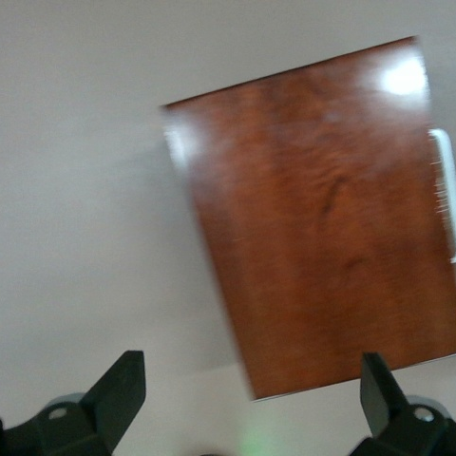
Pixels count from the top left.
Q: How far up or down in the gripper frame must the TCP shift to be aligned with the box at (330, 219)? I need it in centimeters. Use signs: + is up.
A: +6
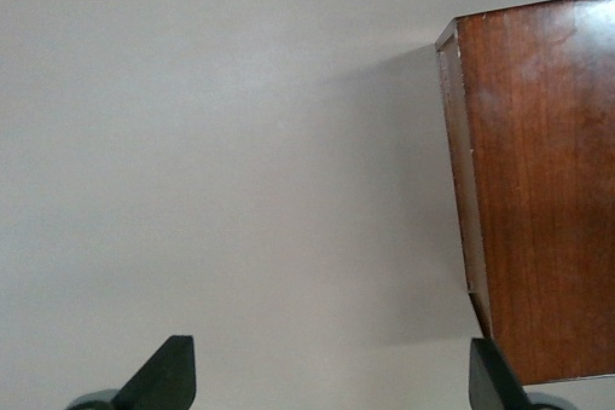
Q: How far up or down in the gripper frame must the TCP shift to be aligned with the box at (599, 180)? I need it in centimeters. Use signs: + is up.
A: +5
